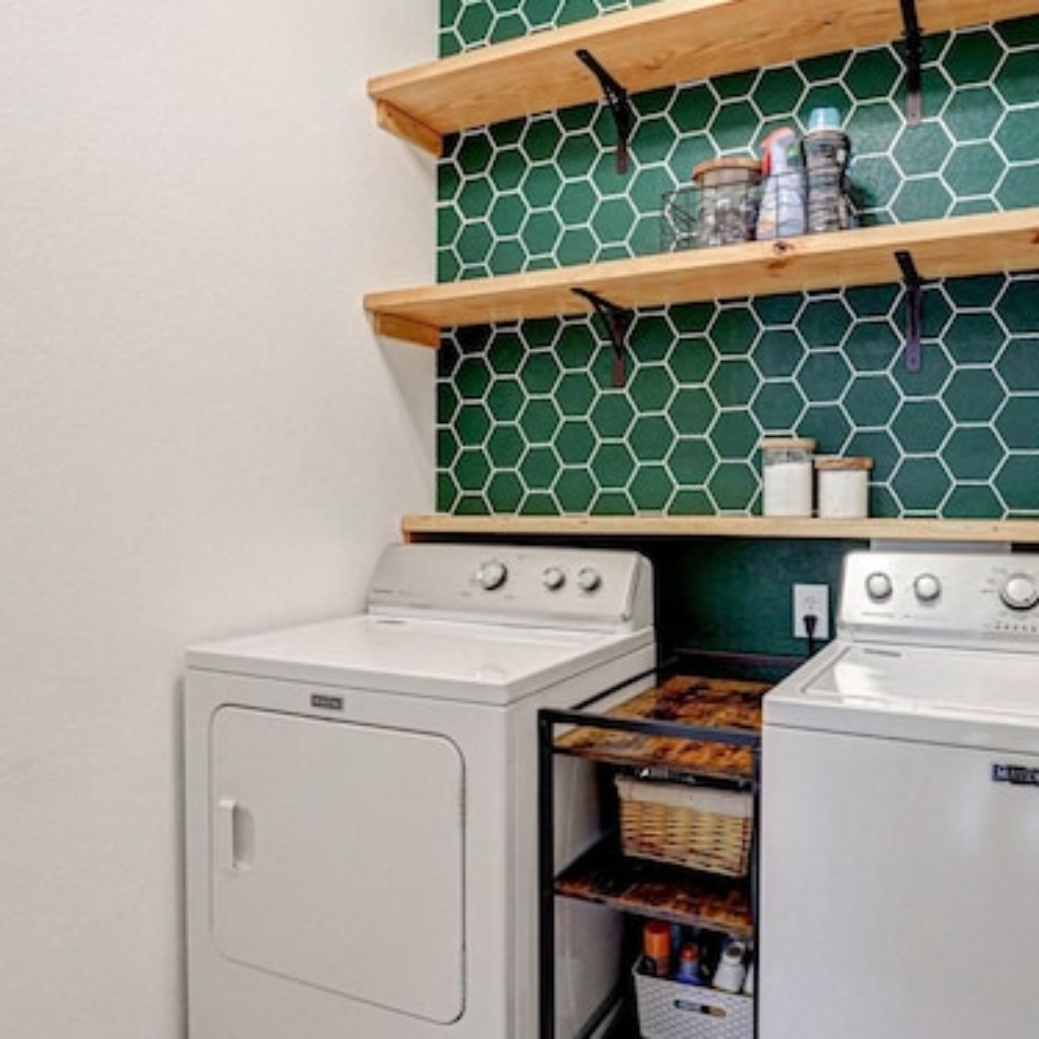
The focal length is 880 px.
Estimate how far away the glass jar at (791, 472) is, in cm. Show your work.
Edges: (787, 436), (787, 517)
Actual size ≈ 17.3 cm
Size in pixels = 517 − 436 = 81 px
Distance from the camera = focal length × actual size ÷ size in pixels = 880 × 17.3 ÷ 81 = 188.0 cm
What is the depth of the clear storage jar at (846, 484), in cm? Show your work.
Edges: (843, 456), (843, 519)
Actual size ≈ 13.3 cm
Size in pixels = 519 − 456 = 63 px
Distance from the camera = focal length × actual size ÷ size in pixels = 880 × 13.3 ÷ 63 = 185.8 cm
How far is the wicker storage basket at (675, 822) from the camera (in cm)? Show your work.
Edges: (618, 819), (752, 835)
Actual size ≈ 23.9 cm
Size in pixels = √((752 − 618)² + (835 − 819)²) = 135 px
Distance from the camera = focal length × actual size ÷ size in pixels = 880 × 23.9 ÷ 135 = 155.8 cm
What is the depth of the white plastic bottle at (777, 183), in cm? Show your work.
Edges: (787, 126), (779, 241)
Actual size ≈ 23.6 cm
Size in pixels = √((787 − 779)² + (241 − 126)²) = 115 px
Distance from the camera = focal length × actual size ÷ size in pixels = 880 × 23.6 ÷ 115 = 180.6 cm
